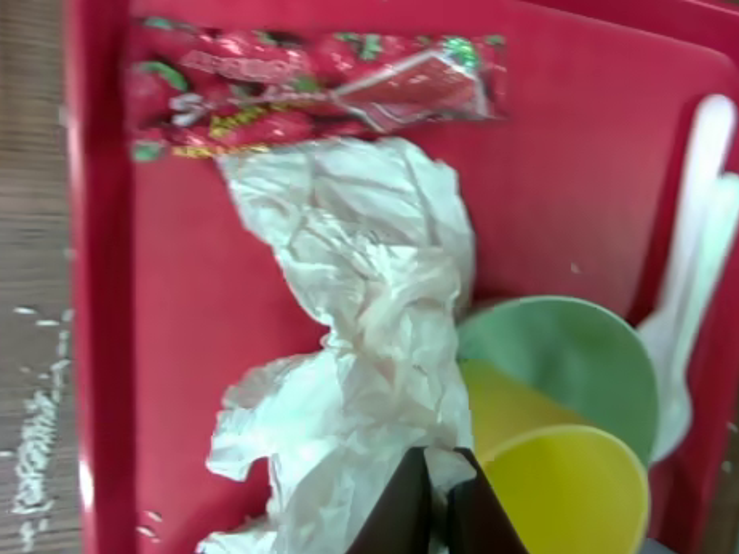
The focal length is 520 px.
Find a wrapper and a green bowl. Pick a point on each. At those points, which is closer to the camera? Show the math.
Wrapper: pixel (299, 88), depth: about 19.0 cm
Green bowl: pixel (573, 361), depth: about 22.8 cm
Comparison: 19.0 < 22.8
Answer: wrapper
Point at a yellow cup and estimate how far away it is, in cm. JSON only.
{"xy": [573, 497], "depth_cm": 18.5}
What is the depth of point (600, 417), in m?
0.230
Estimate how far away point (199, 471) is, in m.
0.214
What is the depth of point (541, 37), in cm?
21.3
